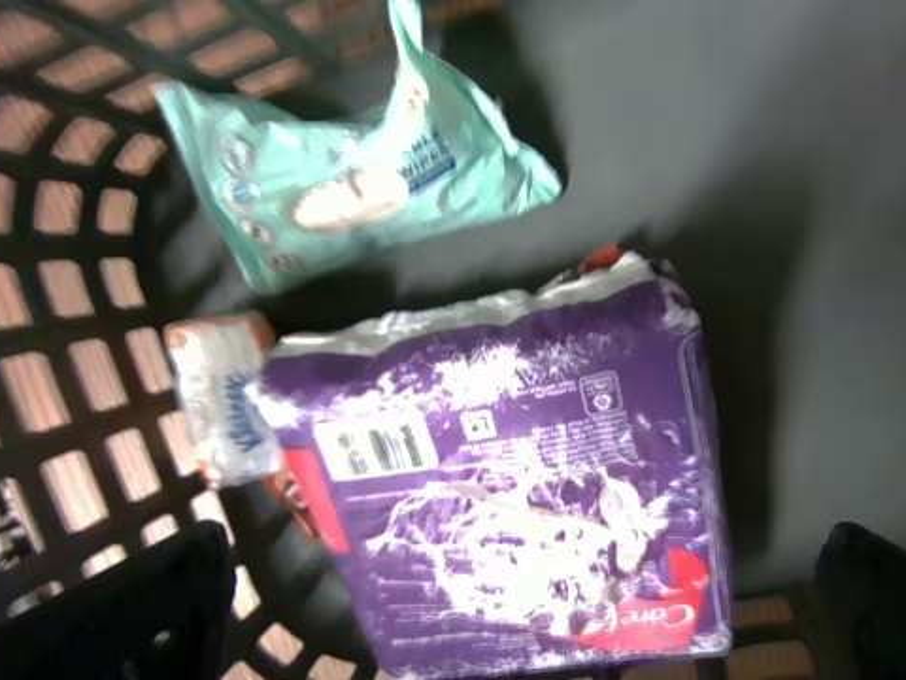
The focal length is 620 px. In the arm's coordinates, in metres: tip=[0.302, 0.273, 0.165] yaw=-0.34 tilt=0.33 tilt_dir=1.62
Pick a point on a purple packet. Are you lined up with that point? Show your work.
Purple packet: at (493, 424)
Spot straight below the gripper: (553, 427)
Error right in the picture ≈ -0.017 m
Error up in the picture ≈ 0.000 m
Picture right, in the arm's axes = (cos(yaw), sin(yaw)) = (cos(-0.34), sin(-0.34)) = (0.943, -0.333)
Picture up, in the arm's axes = (-sin(yaw), cos(yaw)) = (0.333, 0.943)
Move = error right × picture right + error up × picture up = -0.017 × (0.943, -0.333) + 0.000 × (0.333, 0.943) = (-0.016, 0.006) m
New position = tip + move = (0.302, 0.273) + (-0.016, 0.006) = (0.286, 0.279) m
Distance to move = √((-0.016)² + 0.006²) = 0.017 m
Lined up (within 0.02 m)? 0.017 < 0.02, so yes
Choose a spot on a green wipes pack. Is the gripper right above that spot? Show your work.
Green wipes pack: at (321, 191)
Spot straight below the gripper: (553, 427)
Error right in the picture ≈ -0.082 m
Error up in the picture ≈ 0.066 m
Picture right, in the arm's axes = (cos(yaw), sin(yaw)) = (cos(-0.34), sin(-0.34)) = (0.943, -0.333)
Picture up, in the arm's axes = (-sin(yaw), cos(yaw)) = (0.333, 0.943)
Move = error right × picture right + error up × picture up = -0.082 × (0.943, -0.333) + 0.066 × (0.333, 0.943) = (-0.055, 0.090) m
New position = tip + move = (0.302, 0.273) + (-0.055, 0.090) = (0.247, 0.363) m
Distance to move = √((-0.055)² + 0.090²) = 0.105 m
Lined up (within 0.02 m)? 0.105 ≥ 0.02, so no
